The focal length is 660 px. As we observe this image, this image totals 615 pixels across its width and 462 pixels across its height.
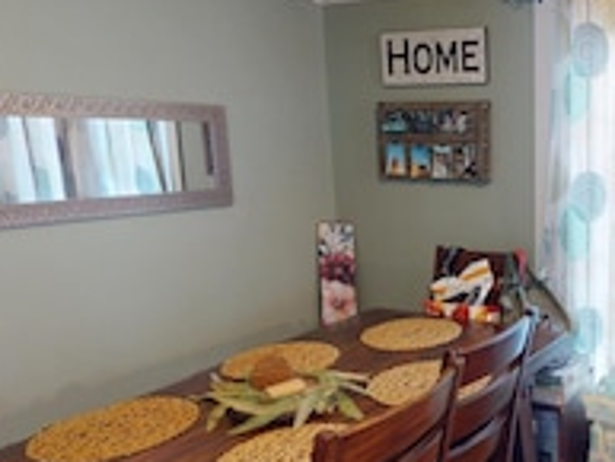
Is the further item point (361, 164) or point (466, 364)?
point (361, 164)

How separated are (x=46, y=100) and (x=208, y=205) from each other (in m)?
0.70

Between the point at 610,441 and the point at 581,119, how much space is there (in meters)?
1.31

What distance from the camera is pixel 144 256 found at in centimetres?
292

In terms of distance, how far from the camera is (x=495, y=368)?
61.2 inches

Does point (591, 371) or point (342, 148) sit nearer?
point (591, 371)

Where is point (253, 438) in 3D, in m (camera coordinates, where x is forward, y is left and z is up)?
(1.74, 0.09, -0.50)

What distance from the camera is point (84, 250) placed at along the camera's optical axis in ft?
9.08

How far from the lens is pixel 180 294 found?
304 cm

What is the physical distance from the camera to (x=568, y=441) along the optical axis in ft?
7.86

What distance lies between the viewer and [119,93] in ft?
9.25

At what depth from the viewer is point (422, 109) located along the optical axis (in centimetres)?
309

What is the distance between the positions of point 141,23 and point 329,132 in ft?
3.24

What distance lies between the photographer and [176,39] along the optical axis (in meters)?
2.97

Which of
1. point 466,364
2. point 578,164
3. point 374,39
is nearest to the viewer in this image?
point 466,364

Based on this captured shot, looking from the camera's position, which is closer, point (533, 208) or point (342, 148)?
point (533, 208)

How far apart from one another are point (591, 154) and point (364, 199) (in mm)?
1246

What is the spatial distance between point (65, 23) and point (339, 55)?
1179 millimetres

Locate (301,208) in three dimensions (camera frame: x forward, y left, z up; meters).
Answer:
(3.44, -0.04, 0.10)

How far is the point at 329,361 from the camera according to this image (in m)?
2.23

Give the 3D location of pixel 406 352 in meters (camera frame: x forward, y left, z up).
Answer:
(2.25, -0.36, -0.41)

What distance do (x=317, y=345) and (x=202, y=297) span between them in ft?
2.67

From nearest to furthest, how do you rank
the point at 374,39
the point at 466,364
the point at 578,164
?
the point at 466,364 < the point at 578,164 < the point at 374,39
